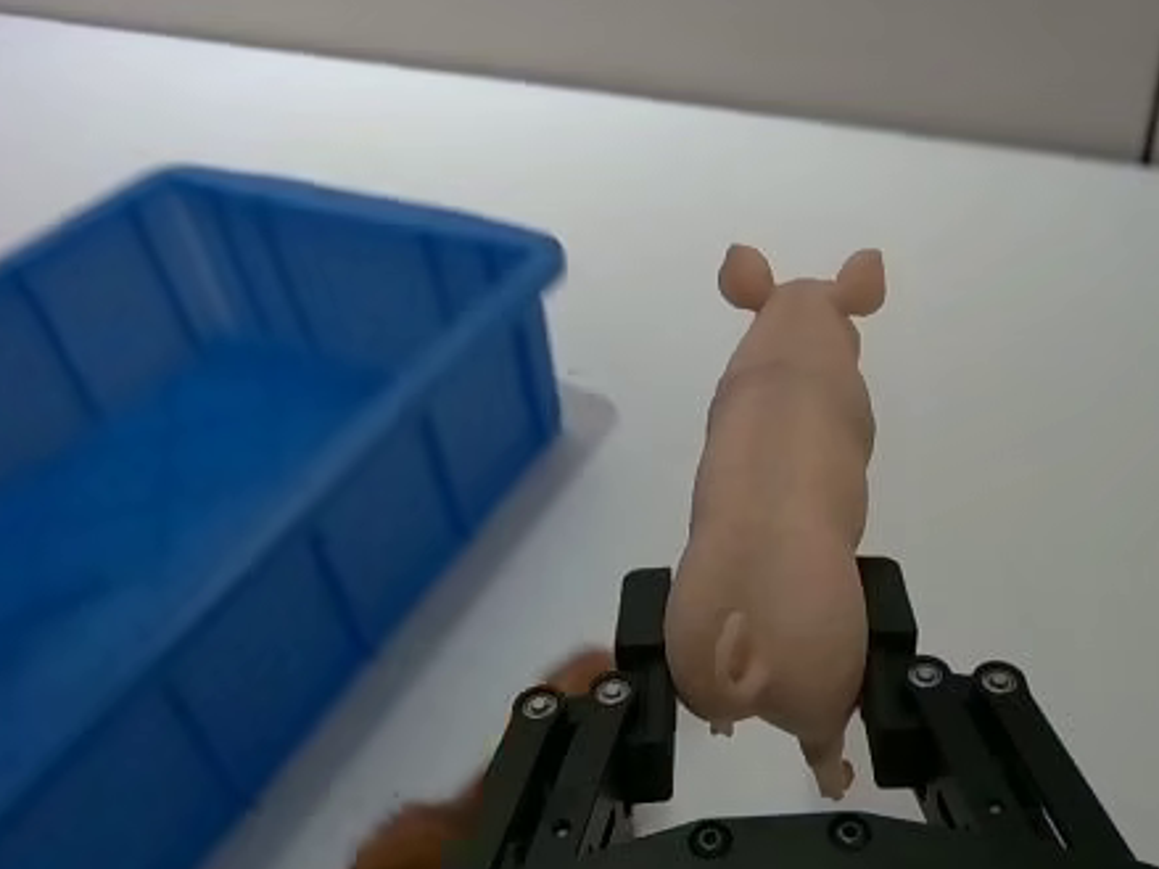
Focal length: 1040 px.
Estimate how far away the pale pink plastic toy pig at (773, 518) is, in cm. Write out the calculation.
True size ≈ 2.7 cm
Edges: (693, 514), (864, 523)
Size in the image = √((864 − 693)² + (523 − 514)²) = 171 px
Distance from the camera = focal length × true size ÷ size in the image = 1040 × 2.7 ÷ 171 = 16.4 cm
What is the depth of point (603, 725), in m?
0.139
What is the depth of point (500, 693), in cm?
28.1
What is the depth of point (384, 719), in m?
0.276
